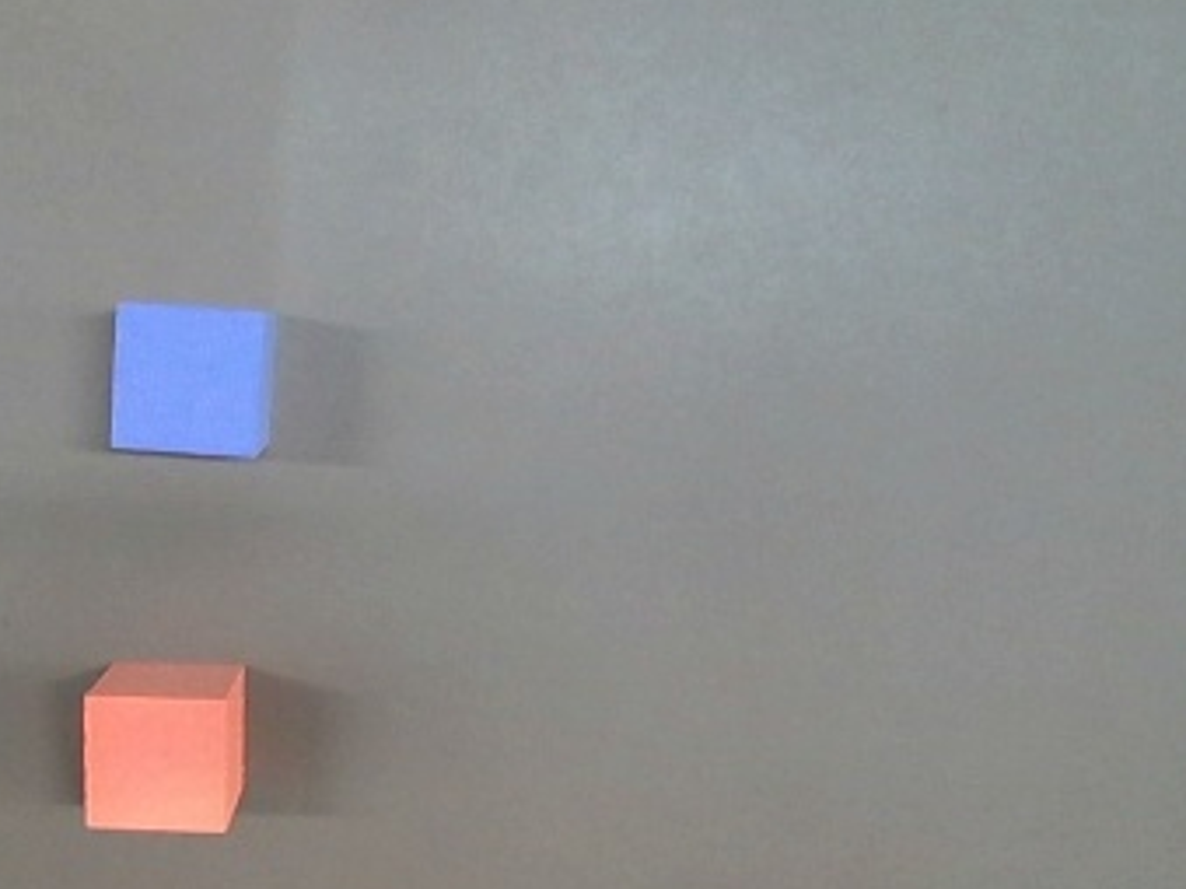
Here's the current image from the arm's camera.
<question>Ranked by vertical place in the image, with rank 1 nearest the top edge, which of the orange block near (162, 722) or the blue block near (194, 365) has the lower-numbered rank?</question>
<answer>the blue block</answer>
<question>Which side of the blue block near (194, 365) would you tap to send it toward the middle of the picture, left or right?</question>
<answer>left</answer>
<question>Which way should I slide the picture under the crop box to centre the orange block near (162, 722), left or right?</question>
<answer>right</answer>
